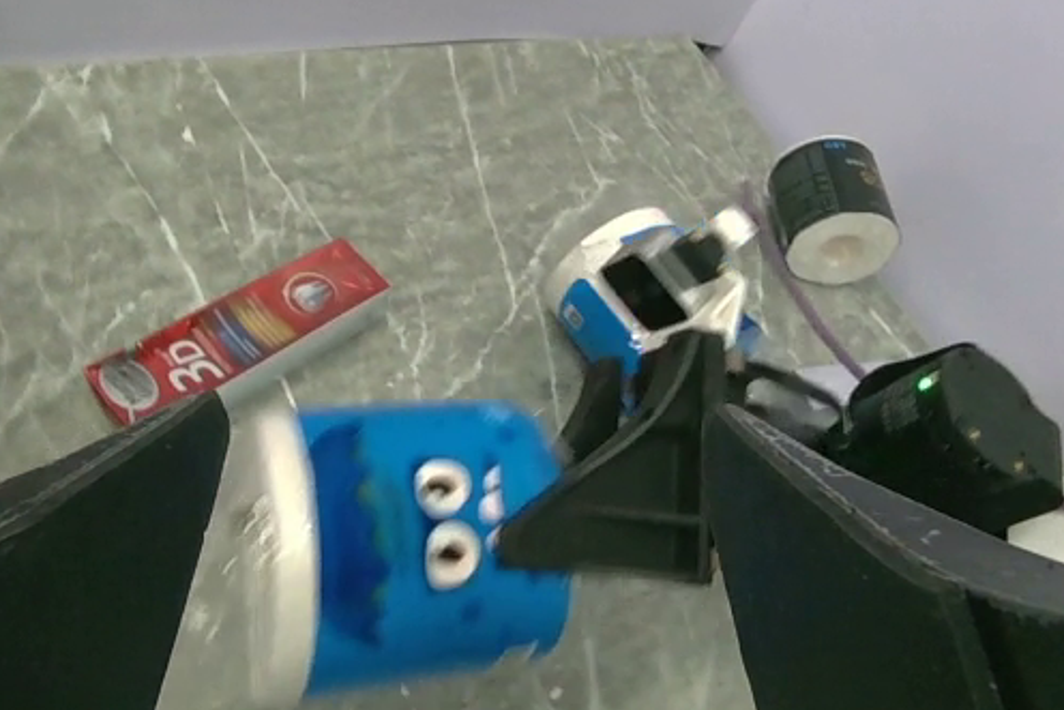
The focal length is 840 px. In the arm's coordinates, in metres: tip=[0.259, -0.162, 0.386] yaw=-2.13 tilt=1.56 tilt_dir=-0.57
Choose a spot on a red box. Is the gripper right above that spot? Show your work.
Red box: pixel (260, 333)
Spot straight below the gripper: (303, 695)
Offset right in the picture ≈ -0.044 m
Offset up in the picture ≈ 0.247 m
Picture right, in the arm's axes = (cos(yaw), sin(yaw)) = (cos(-2.13), sin(-2.13)) = (-0.531, -0.848)
Picture up, in the arm's axes = (-sin(yaw), cos(yaw)) = (0.848, -0.531)
Move = offset right × picture right + offset up × picture up = -0.044 × (-0.531, -0.848) + 0.247 × (0.848, -0.531) = (0.233, -0.094) m
Goal = tip + move = (0.259, -0.162) + (0.233, -0.094) = (0.492, -0.256) m
Distance to move = √(0.233² + (-0.094)²) = 0.251 m
Lined up (within 0.02 m)? 0.251 ≥ 0.02, so no
